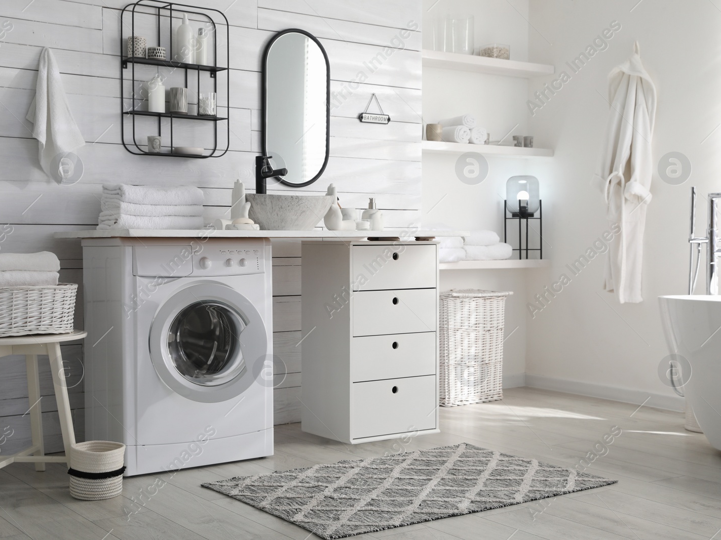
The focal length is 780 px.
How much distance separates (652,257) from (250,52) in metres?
2.25

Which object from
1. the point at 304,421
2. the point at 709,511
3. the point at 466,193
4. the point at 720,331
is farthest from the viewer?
the point at 466,193

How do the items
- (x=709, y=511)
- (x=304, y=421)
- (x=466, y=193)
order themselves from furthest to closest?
(x=466, y=193) > (x=304, y=421) > (x=709, y=511)

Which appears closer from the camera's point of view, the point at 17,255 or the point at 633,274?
the point at 17,255

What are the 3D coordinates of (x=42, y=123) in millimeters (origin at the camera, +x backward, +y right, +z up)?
(-2922, -1190, 548)

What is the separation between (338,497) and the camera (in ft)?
7.99

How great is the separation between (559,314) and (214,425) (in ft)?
7.91

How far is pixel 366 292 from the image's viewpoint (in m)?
3.12

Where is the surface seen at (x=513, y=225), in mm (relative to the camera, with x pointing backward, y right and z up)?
(-4672, 920, 266)

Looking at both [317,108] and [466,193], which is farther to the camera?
[466,193]

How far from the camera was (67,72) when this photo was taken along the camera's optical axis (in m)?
3.06

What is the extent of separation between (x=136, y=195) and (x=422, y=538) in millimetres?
1595

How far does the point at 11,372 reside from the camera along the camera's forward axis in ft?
9.77

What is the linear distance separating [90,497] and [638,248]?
9.21 feet

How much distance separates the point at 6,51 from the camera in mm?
2944

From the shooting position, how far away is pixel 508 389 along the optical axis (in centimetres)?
456

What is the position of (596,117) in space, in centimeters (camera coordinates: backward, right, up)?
(-426, 130, 84)

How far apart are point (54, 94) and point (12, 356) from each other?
101cm

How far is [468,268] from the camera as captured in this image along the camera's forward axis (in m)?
4.38

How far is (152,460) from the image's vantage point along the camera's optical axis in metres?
2.72

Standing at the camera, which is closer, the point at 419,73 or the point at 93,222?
the point at 93,222

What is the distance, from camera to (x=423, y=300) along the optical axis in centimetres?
327

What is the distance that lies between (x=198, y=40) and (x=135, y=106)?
0.40 meters
